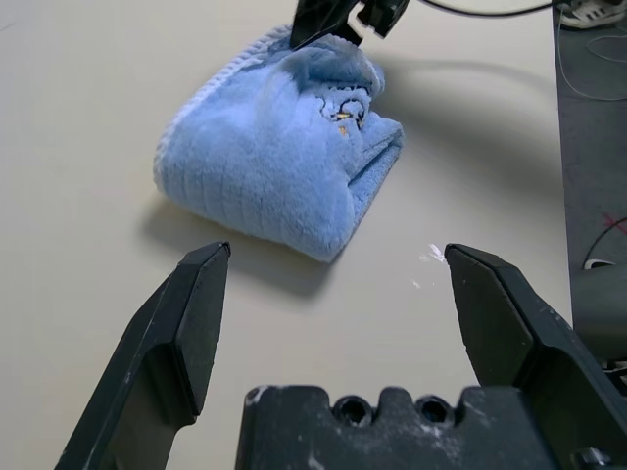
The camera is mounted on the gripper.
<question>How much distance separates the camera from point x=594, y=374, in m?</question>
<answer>Around 0.071 meters</answer>
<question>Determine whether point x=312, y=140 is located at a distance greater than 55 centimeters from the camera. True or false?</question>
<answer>False</answer>
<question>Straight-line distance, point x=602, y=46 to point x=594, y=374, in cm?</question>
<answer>Around 193.3 centimeters</answer>
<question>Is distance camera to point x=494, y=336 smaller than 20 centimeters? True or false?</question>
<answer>True</answer>
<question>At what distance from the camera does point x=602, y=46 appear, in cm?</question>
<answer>Around 148.8 centimeters</answer>
